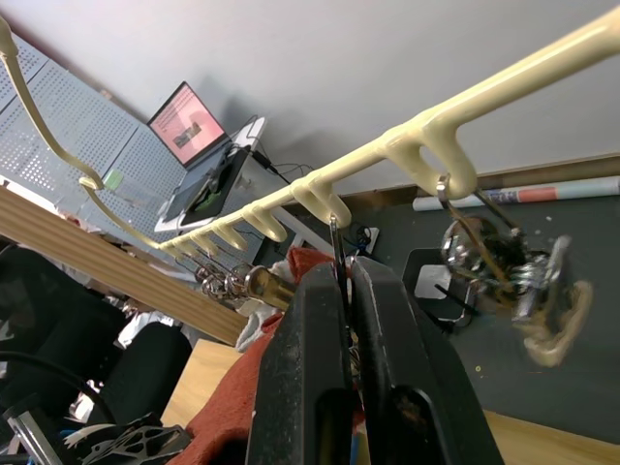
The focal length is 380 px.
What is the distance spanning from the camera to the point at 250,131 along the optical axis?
3.886 ft

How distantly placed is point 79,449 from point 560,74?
24.0cm

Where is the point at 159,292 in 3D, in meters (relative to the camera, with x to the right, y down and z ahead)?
(-0.206, 0.085, 0.515)

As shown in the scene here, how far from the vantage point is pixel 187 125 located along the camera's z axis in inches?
52.21

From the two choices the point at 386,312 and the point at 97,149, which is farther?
the point at 97,149

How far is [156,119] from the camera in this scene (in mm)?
1405

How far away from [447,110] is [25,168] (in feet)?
5.765

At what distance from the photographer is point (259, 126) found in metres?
1.146

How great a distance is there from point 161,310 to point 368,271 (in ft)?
1.624

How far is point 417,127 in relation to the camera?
0.301 feet

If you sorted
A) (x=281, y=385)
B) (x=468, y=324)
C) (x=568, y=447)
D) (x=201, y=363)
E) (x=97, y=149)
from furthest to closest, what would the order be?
1. (x=97, y=149)
2. (x=468, y=324)
3. (x=201, y=363)
4. (x=568, y=447)
5. (x=281, y=385)

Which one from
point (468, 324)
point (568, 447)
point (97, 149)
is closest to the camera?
point (568, 447)

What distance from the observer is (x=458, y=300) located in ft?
3.167

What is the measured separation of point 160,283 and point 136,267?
0.124 feet

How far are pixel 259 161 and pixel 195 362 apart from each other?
0.630 metres

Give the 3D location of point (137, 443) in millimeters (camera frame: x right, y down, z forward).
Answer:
(-77, 95, 166)

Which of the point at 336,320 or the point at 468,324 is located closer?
the point at 336,320

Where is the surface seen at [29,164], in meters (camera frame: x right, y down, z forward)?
(-1.078, -0.254, 1.430)

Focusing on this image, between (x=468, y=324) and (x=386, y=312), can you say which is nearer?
(x=386, y=312)

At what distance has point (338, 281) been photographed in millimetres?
90

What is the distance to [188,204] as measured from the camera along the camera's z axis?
1.226 meters

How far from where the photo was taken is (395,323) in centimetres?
6.9

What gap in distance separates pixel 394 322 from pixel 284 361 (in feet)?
0.070
